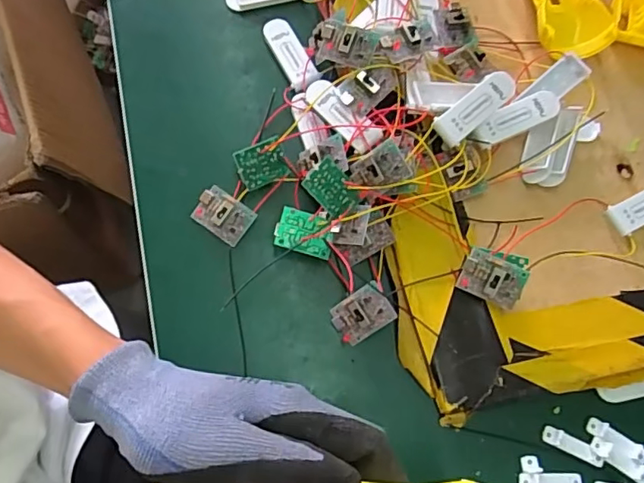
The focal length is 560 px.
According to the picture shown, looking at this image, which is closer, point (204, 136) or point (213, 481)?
point (213, 481)

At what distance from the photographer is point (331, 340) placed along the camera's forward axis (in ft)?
1.137

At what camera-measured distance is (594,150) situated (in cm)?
38.1

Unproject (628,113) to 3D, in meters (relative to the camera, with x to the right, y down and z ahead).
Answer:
(0.211, -0.088, 0.393)

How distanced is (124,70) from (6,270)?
16.6 cm

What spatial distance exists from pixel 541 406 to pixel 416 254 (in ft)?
0.382

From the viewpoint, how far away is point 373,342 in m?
0.345

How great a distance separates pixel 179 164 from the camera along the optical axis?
37.2cm

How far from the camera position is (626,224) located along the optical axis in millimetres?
360

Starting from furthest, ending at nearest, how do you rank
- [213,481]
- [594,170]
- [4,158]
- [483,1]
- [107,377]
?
[4,158] > [483,1] > [594,170] > [107,377] > [213,481]

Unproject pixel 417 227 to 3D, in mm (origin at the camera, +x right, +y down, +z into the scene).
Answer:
(59, -9, 352)

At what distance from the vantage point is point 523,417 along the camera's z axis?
13.37 inches

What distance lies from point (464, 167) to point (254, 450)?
0.700 feet

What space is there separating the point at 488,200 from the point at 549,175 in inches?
1.55

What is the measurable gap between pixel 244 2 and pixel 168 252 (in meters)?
0.197

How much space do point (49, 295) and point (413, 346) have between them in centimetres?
20.9

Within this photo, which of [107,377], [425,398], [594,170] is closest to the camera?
[107,377]

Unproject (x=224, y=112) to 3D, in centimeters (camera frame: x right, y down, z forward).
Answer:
(-6.9, -9.1, 39.2)

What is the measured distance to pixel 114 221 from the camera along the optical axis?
3.344 feet

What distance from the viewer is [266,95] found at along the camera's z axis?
394 millimetres

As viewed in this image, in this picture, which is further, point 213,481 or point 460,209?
point 460,209

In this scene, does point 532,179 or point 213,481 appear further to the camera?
point 532,179

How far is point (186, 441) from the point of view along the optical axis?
242mm
